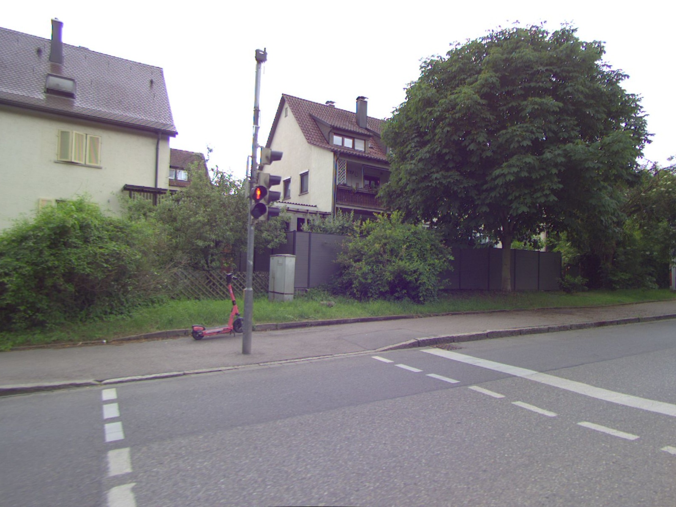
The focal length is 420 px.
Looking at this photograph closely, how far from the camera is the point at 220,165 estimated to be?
13863 mm

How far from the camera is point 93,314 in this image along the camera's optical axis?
827cm

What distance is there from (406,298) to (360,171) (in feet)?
49.0

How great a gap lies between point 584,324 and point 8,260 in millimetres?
13131

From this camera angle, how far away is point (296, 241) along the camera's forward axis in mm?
13956

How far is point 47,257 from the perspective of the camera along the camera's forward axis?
7.31 meters

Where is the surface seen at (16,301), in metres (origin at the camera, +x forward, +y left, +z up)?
(7.42, 5.98, -0.86)

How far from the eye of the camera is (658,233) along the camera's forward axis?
20.8m

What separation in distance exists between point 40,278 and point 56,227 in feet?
3.10

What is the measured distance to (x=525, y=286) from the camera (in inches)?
807

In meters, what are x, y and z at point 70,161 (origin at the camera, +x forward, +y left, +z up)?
(17.32, 11.50, 3.82)

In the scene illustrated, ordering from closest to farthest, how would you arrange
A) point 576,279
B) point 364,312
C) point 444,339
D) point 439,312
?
1. point 444,339
2. point 364,312
3. point 439,312
4. point 576,279

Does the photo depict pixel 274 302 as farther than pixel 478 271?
No

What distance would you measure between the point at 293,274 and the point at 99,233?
6601 mm

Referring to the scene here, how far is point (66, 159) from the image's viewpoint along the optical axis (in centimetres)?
1725

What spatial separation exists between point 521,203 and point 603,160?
104 inches

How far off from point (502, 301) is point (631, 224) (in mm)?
13692

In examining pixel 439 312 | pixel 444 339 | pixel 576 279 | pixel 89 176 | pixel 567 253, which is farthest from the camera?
pixel 567 253

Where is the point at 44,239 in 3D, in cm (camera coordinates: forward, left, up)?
(736, 538, 24)

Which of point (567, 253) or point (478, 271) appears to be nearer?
point (478, 271)

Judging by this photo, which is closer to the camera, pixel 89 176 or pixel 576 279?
pixel 89 176

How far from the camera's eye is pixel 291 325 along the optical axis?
374 inches

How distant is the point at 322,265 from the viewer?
47.5ft
